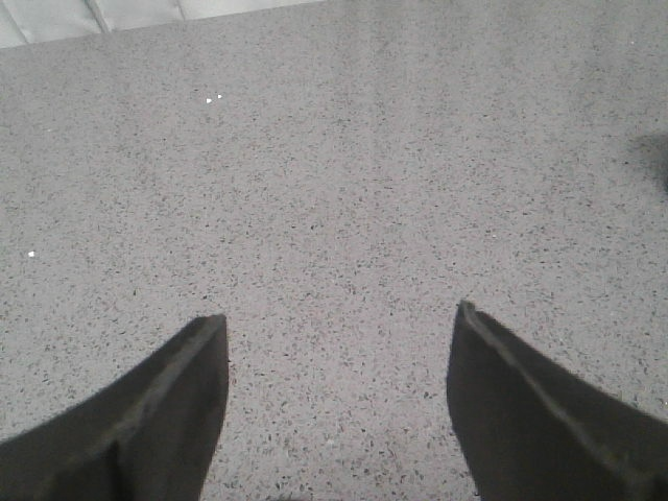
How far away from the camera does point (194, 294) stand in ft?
1.106

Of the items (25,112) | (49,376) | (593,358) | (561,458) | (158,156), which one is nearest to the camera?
(561,458)

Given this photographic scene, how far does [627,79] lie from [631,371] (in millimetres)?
295

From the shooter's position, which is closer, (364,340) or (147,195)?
(364,340)

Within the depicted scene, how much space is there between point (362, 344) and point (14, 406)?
0.203m

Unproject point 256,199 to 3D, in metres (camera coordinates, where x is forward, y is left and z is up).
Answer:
(0.395, 0.061, 0.021)

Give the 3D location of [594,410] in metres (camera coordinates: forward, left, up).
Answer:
(0.075, -0.037, -0.027)

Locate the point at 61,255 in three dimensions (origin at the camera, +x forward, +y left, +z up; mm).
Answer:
(372, 197, -20)

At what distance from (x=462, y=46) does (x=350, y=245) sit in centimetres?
28.4

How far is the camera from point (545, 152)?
0.404m

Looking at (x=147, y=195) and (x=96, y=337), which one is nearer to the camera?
(x=96, y=337)

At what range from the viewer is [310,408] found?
279mm

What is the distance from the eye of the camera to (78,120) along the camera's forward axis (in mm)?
489

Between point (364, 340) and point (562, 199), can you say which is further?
point (562, 199)

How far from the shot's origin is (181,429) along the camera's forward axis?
8.8cm

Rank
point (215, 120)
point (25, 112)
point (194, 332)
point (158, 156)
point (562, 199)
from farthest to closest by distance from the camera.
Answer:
point (25, 112), point (215, 120), point (158, 156), point (562, 199), point (194, 332)

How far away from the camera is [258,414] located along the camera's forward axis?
279mm

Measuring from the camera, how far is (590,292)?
314mm

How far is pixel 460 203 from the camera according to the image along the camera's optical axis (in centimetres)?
37.4

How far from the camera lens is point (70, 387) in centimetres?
30.0

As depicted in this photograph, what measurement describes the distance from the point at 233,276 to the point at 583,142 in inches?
11.43

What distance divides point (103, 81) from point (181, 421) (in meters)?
0.525

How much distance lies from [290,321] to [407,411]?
0.290ft
